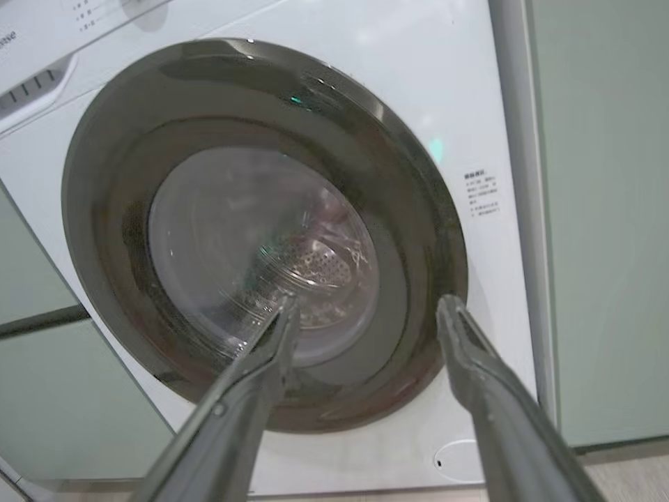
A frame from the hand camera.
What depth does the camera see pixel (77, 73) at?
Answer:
15.4 inches
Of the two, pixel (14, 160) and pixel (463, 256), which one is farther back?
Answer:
pixel (14, 160)
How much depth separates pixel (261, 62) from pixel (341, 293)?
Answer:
5.2 inches
